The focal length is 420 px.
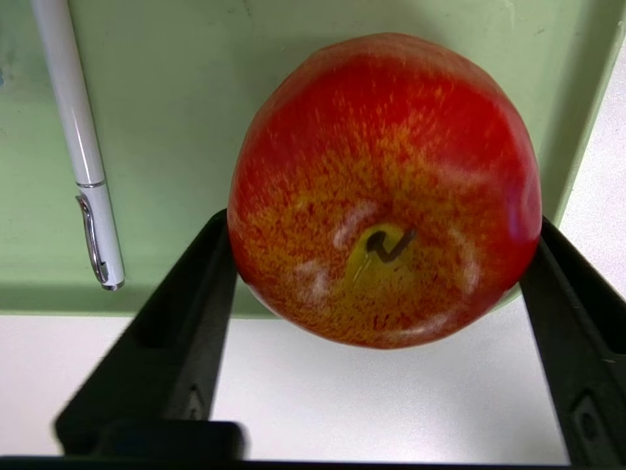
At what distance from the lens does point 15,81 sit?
5.62 inches

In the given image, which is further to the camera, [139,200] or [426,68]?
[139,200]

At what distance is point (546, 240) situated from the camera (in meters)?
0.10

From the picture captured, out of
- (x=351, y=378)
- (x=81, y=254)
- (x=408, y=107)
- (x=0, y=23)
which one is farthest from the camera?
(x=351, y=378)

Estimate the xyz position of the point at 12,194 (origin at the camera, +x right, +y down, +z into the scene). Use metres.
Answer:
(-0.113, -0.015, 0.165)

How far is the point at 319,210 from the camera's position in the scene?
8.4cm

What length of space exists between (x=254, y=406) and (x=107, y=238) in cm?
12.1

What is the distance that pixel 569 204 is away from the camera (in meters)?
0.16

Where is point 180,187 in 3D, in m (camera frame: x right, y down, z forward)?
(-0.049, -0.017, 0.160)

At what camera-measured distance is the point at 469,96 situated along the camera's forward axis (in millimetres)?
79

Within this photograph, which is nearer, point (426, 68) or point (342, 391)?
point (426, 68)

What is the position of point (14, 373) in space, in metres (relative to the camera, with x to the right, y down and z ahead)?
(-0.152, 0.070, 0.222)

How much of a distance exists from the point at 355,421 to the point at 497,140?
0.20m

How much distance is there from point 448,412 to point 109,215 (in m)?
0.19

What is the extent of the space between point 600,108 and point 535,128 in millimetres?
22

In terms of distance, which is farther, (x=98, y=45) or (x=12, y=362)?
(x=12, y=362)

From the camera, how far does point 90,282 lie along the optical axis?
18.5 cm

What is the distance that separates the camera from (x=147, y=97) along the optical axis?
0.14m

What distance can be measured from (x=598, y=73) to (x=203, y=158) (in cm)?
13.3

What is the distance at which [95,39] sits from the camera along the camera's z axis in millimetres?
135

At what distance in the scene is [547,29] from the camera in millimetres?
126

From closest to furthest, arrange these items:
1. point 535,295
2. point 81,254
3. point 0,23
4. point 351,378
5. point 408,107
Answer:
point 408,107 < point 535,295 < point 0,23 < point 81,254 < point 351,378

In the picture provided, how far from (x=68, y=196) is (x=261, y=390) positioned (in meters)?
0.13
